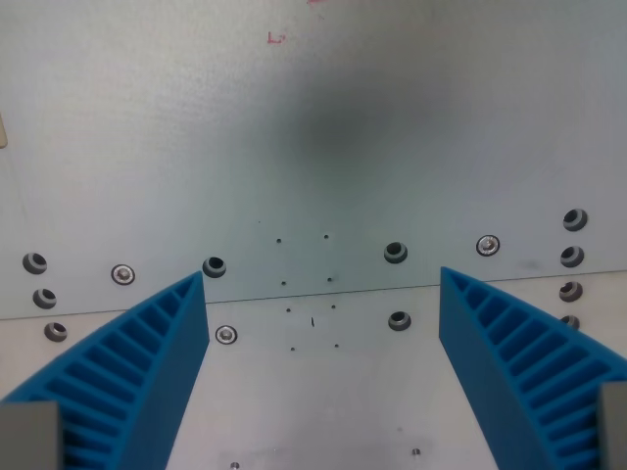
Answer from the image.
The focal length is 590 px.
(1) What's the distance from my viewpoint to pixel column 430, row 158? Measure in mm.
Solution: ~432 millimeters
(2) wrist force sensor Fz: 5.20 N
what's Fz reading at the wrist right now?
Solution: The wrist Fz reading is 5.20 N.
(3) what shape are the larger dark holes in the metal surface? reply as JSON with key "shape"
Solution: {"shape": "round"}
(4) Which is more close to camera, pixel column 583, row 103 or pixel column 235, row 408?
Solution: pixel column 583, row 103
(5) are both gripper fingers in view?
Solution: Yes, one shows at the lower left and the other at the lower right.
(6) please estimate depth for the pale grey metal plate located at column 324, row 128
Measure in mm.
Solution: ~422 millimeters
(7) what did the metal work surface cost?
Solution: I can't tell the cost of the metal surface from a photo.
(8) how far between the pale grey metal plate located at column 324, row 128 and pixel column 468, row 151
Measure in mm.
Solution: ~106 millimeters
